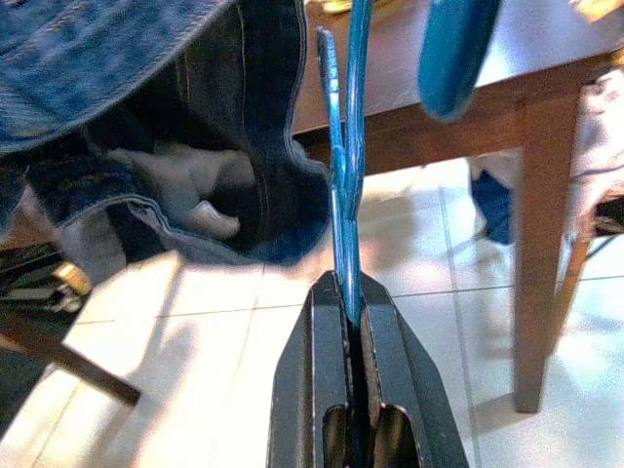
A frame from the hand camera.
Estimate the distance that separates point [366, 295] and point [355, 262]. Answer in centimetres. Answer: 0.9 centimetres
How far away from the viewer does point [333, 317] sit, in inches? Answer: 3.2 inches
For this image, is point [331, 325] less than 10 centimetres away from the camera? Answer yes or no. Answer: yes
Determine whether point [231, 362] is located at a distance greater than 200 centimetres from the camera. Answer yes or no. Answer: no
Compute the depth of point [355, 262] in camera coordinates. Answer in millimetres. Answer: 93 millimetres
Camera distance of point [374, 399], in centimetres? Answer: 6.7 centimetres
